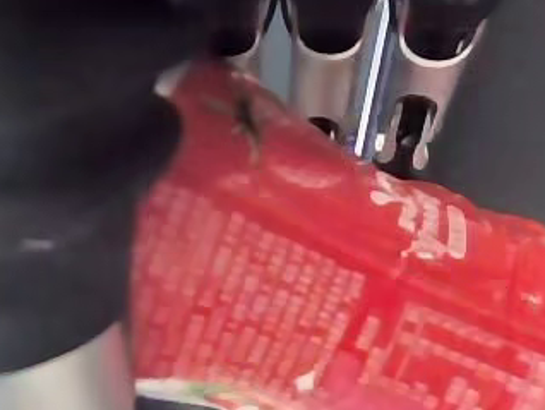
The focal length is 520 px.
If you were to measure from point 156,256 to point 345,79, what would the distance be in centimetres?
6.7

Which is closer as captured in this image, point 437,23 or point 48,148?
point 48,148

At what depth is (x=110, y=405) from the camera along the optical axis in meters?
0.069

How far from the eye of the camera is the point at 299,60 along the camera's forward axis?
0.122 m

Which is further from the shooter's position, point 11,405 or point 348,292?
point 348,292

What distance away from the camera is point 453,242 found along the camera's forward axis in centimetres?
9.2

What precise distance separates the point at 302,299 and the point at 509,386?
0.037m

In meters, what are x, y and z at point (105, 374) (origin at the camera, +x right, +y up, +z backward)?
(-0.022, -0.023, -0.067)

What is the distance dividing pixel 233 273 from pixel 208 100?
0.098ft

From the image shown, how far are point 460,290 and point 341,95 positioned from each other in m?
0.060

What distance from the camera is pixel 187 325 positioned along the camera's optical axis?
84mm

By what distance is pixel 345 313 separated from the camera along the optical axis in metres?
0.086

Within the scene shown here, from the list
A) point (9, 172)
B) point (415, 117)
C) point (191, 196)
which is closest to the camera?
point (9, 172)

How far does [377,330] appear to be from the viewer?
8.6 cm

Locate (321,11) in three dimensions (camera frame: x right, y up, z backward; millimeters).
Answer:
(9, 36, -100)

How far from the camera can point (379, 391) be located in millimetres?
87

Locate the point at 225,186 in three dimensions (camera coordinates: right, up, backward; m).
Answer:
(-0.008, 0.003, -0.084)

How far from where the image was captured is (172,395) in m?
0.087

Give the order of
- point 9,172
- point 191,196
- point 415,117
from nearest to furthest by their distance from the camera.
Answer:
point 9,172 → point 191,196 → point 415,117

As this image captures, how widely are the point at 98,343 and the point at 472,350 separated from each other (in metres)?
0.060

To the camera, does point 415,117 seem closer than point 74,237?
No

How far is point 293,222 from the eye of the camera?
0.280 feet

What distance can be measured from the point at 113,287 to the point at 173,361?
0.026 metres
